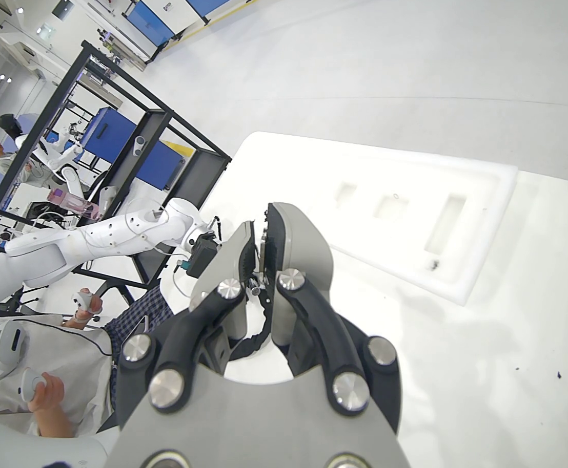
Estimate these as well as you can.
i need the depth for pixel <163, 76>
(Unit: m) 3.760
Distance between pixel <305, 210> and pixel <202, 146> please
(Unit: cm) 183.4
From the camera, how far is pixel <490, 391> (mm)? 303
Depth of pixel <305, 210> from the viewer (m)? 0.517
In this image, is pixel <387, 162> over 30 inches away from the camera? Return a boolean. False
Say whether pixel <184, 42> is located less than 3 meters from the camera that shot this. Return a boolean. False
